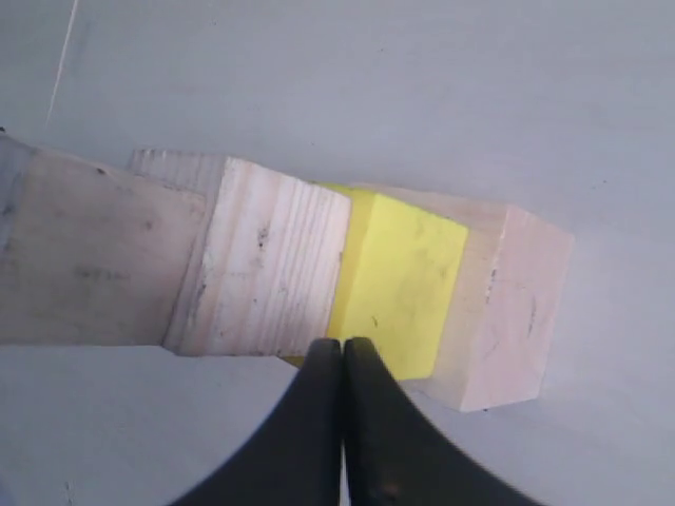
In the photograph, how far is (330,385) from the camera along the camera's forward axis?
94 mm

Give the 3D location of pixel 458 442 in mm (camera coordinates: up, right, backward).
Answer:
(-108, 63, -268)

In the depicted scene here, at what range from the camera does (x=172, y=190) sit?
0.118 metres

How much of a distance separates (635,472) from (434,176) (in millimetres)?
170

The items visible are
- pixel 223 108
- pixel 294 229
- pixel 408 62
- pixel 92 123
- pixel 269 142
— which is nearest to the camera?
pixel 294 229

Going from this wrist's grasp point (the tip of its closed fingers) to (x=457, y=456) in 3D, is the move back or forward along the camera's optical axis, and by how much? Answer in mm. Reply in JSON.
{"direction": "back", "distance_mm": 48}

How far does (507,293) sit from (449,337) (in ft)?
0.096

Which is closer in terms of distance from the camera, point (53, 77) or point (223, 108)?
point (223, 108)

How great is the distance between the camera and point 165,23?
1.767 feet

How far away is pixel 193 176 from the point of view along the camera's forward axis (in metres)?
0.130

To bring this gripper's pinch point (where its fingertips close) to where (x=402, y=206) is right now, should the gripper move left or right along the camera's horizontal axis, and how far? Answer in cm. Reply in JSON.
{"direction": "right", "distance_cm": 1.9}

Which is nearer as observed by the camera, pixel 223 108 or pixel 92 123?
pixel 223 108

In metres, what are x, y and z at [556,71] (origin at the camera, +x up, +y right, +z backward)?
(0.081, 0.111, -0.264)

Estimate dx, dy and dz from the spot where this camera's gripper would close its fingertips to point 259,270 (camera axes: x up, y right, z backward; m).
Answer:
(0.024, -0.021, -0.014)

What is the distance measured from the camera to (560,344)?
243 millimetres

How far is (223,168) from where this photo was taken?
12.4cm

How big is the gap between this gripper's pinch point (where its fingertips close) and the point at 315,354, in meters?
0.017

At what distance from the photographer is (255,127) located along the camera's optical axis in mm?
417

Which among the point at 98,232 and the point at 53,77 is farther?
the point at 53,77

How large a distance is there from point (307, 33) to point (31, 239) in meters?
0.332

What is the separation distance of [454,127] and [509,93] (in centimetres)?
3.4

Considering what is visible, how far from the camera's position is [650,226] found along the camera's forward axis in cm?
22.7

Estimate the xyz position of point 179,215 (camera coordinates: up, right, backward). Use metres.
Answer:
(0.004, -0.036, -0.120)

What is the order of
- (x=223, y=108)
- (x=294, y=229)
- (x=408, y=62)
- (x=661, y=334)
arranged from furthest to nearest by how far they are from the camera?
(x=223, y=108) → (x=408, y=62) → (x=661, y=334) → (x=294, y=229)

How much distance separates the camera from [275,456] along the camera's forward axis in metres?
0.072

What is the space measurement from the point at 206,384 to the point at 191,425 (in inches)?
1.41
